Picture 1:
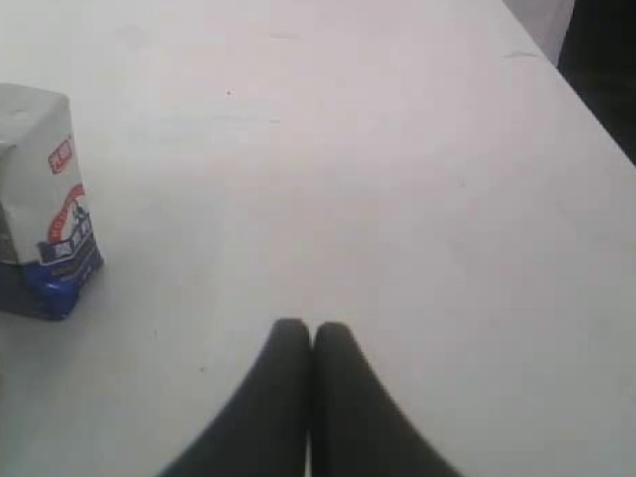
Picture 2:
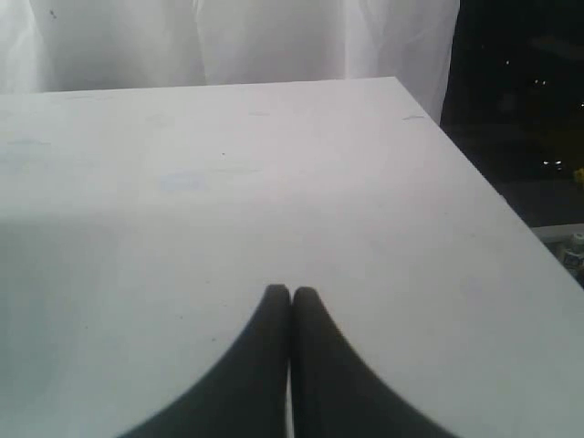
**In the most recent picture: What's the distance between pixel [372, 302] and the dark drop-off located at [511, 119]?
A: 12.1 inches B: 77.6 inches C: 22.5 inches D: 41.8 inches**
B: 77.6 inches

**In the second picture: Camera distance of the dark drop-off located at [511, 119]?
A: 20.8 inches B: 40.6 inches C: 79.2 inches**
C: 79.2 inches

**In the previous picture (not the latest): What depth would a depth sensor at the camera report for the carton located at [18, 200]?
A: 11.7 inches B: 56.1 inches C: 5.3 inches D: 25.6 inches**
A: 11.7 inches

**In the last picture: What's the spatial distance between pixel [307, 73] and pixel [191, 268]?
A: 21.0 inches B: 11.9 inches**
A: 21.0 inches

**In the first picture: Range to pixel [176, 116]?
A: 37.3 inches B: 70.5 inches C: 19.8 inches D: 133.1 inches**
C: 19.8 inches

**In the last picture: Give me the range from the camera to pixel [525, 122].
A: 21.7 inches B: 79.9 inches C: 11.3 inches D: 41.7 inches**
B: 79.9 inches

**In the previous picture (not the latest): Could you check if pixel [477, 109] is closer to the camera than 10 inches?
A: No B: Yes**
A: No

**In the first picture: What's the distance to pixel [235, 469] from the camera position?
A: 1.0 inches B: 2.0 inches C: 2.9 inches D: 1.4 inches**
C: 2.9 inches

